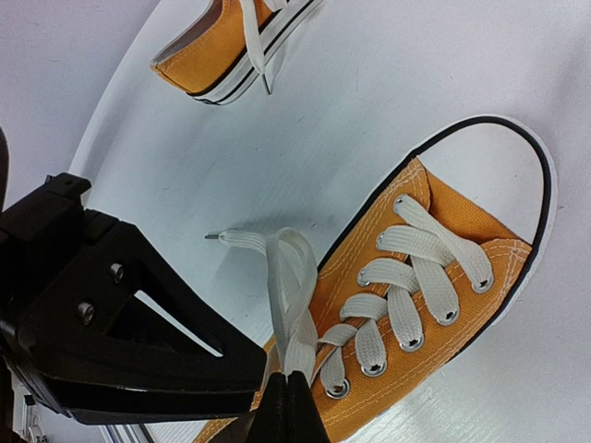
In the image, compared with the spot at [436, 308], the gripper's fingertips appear lower.
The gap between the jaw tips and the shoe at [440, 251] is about 6.9 centimetres.
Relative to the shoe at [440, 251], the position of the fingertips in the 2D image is lower.
